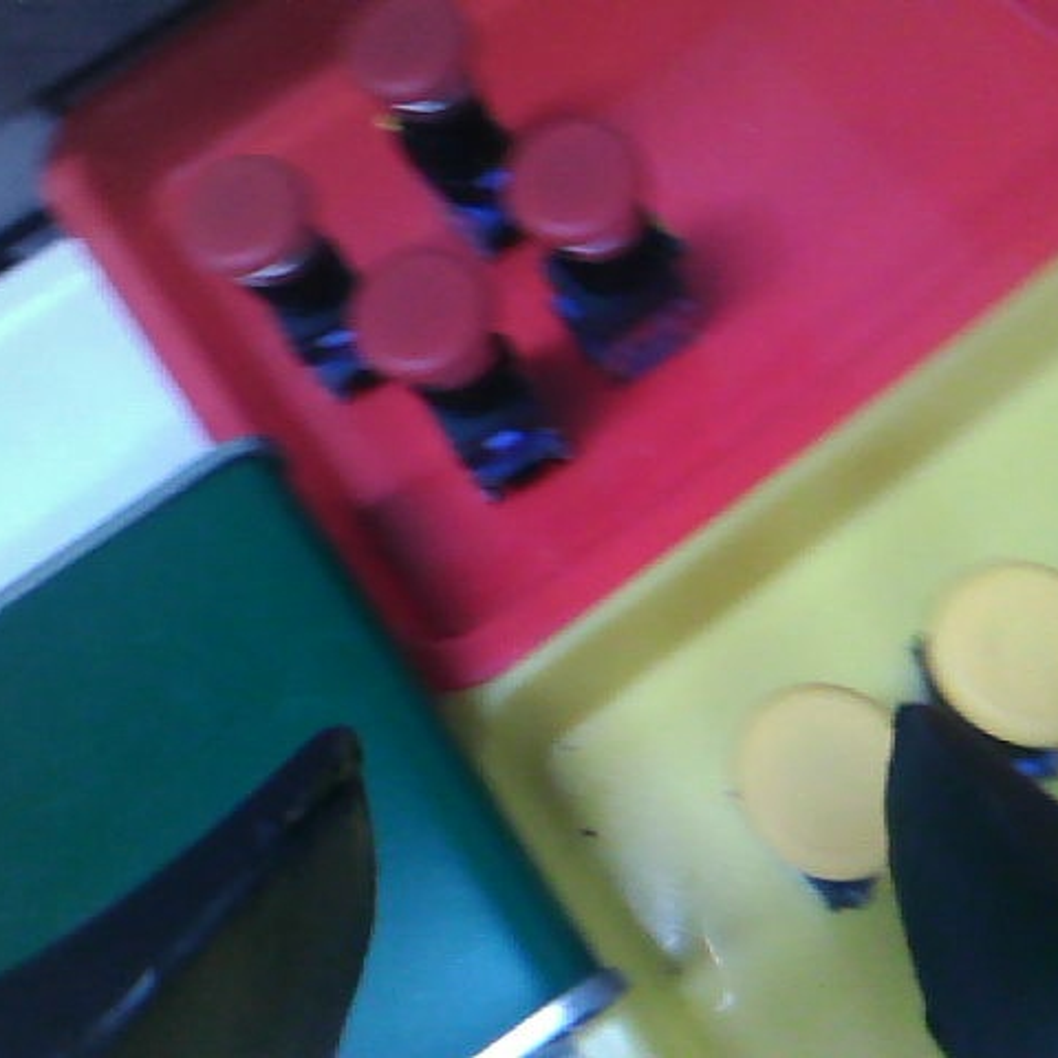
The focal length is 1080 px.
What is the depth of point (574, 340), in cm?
34.6
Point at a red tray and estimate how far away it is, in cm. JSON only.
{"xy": [873, 164], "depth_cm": 35.7}
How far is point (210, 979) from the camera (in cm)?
7.4
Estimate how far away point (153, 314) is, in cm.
34.4
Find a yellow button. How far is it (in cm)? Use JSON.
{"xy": [814, 748], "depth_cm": 22.4}
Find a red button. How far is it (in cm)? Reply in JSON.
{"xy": [424, 307], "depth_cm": 27.0}
